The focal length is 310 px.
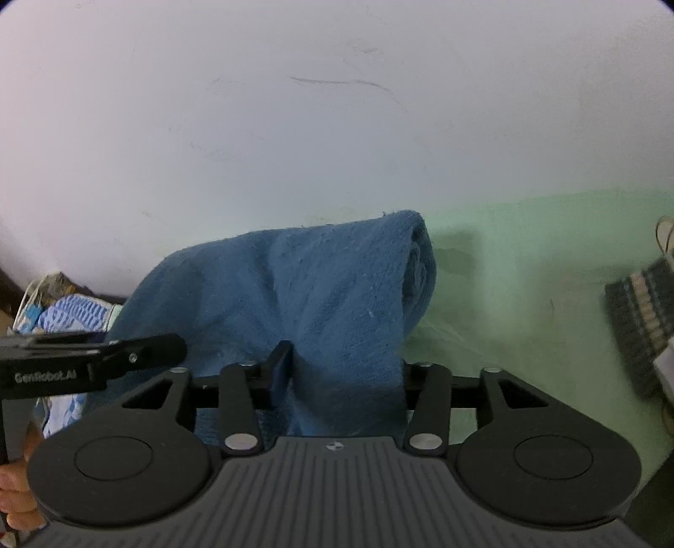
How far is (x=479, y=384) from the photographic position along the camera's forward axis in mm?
85

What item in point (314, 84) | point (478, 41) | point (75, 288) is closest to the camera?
point (478, 41)

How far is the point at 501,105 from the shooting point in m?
0.178

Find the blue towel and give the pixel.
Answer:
(316, 287)

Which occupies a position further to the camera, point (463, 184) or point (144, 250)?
point (144, 250)

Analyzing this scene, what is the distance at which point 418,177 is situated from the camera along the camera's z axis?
0.246 meters

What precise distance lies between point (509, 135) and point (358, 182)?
134mm

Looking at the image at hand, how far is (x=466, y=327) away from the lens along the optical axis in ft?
0.586

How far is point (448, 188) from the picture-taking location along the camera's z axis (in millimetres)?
246

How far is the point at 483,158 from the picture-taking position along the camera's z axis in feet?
0.710

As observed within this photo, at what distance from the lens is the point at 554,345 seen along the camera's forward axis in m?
0.148

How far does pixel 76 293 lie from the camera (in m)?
0.603

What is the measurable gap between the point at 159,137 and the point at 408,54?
245mm

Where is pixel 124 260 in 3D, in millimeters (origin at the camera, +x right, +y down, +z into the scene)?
(-373, -30, 460)

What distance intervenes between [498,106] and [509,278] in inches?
4.85

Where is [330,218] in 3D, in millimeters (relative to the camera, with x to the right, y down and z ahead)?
(-6, -57, 301)

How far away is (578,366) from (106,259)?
67.3cm

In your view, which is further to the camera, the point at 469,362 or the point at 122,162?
the point at 122,162
